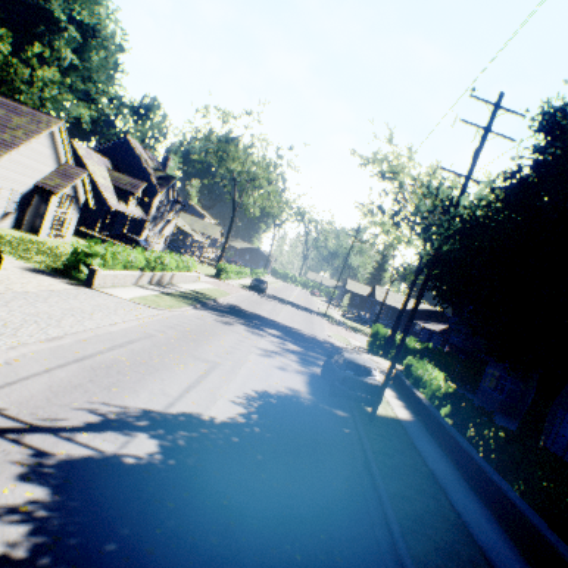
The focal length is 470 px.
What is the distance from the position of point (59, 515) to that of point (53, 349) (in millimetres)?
6842

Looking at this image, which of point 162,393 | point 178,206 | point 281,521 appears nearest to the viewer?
point 281,521

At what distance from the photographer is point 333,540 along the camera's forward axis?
7.90m

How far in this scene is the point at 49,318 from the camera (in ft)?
47.6

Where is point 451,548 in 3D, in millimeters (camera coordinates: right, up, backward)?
(3310, -5244, -8959)

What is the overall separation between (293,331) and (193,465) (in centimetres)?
2476

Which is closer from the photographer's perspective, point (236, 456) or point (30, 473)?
point (30, 473)

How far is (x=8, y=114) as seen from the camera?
101 ft

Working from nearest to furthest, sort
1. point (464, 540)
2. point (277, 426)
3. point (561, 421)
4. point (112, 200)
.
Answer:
point (464, 540)
point (277, 426)
point (561, 421)
point (112, 200)

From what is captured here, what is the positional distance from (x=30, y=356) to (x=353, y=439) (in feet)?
29.7

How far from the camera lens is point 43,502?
20.5 ft

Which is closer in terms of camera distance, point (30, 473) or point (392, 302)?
point (30, 473)

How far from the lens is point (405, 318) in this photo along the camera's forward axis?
74338 millimetres

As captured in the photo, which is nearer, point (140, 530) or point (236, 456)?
point (140, 530)

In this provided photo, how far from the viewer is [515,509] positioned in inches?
434

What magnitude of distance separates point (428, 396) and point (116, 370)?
14.6 metres

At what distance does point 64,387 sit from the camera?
33.0ft

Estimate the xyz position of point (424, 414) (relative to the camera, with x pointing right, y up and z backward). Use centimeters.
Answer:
(602, -561, -1967)

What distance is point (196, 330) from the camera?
2120 centimetres

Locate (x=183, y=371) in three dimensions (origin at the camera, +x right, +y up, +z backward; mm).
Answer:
(-3052, -2711, -14333)

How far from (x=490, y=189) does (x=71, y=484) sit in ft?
48.9

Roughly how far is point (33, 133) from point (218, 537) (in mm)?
30113

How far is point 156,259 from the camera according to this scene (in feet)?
101
